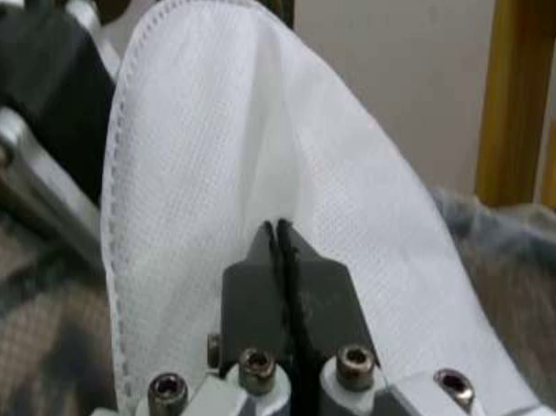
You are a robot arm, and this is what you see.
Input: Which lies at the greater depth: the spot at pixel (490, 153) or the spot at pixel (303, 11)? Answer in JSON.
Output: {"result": "spot at pixel (303, 11)"}
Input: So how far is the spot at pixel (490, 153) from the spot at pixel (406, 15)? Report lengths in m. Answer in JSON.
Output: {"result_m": 0.77}
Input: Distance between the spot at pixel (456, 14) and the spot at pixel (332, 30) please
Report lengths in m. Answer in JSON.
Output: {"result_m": 0.54}
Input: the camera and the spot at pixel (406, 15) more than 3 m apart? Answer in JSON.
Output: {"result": false}
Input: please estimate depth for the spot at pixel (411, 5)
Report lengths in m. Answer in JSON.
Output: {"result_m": 1.79}
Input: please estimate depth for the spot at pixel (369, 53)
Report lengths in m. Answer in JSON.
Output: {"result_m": 1.93}
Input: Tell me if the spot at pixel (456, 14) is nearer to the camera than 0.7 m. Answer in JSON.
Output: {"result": false}
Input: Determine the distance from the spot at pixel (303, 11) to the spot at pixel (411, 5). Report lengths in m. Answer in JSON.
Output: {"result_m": 0.54}
